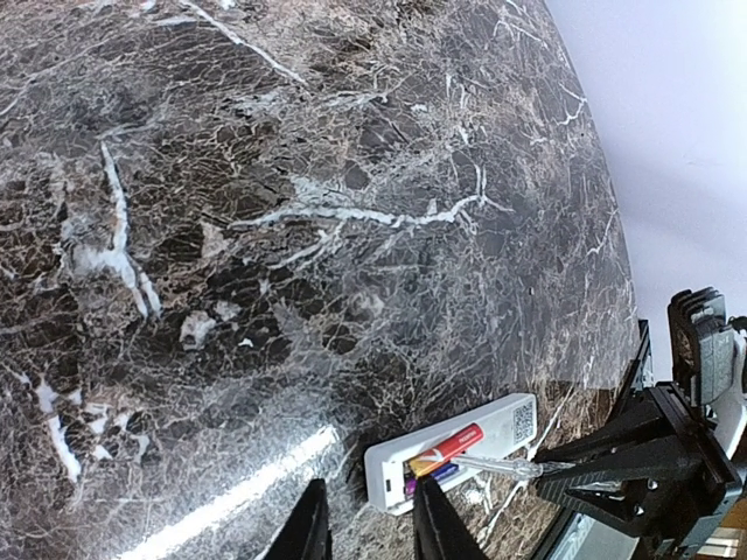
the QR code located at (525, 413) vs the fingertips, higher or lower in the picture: Higher.
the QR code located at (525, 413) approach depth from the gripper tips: 13.3 centimeters.
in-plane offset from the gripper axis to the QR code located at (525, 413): Right by 11.0 centimeters and down by 10.1 centimeters.
